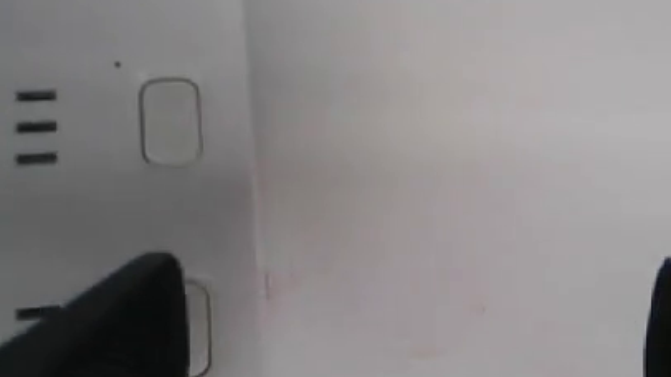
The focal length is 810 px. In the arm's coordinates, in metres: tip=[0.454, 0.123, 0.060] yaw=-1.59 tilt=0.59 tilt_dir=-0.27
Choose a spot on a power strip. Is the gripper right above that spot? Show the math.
Power strip: at (66, 111)
Where the gripper would land: (353, 336)
Offset right in the image ≈ -0.063 m
Offset up in the image ≈ 0.045 m
Image right, in the arm's axes = (cos(yaw), sin(yaw)) = (cos(-1.59), sin(-1.59)) = (-0.019, -1.000)
Image up, in the arm's axes = (-sin(yaw), cos(yaw)) = (1.000, -0.019)
Move = offset right × image right + offset up × image up = -0.063 × (-0.019, -1.000) + 0.045 × (1.000, -0.019) = (0.046, 0.062) m
New position = tip + move = (0.454, 0.123) + (0.046, 0.062) = (0.500, 0.185) m
Length of the move = √(0.046² + 0.062²) = 0.077 m
Lined up (within 0.02 m)? 0.077 ≥ 0.02, so no
